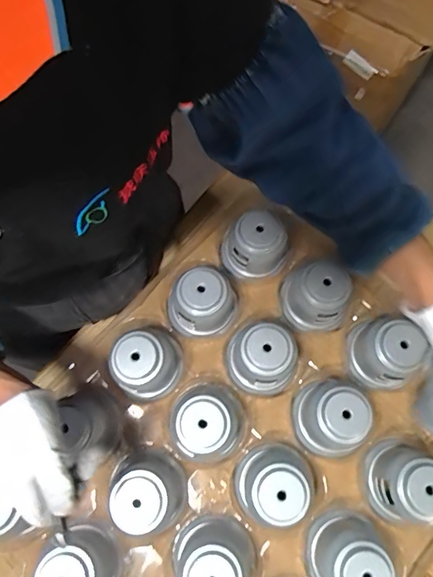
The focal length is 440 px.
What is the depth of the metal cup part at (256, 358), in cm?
53.6
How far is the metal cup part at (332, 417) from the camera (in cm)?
51.7
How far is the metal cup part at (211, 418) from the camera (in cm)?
51.6
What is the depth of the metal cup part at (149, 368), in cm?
53.7
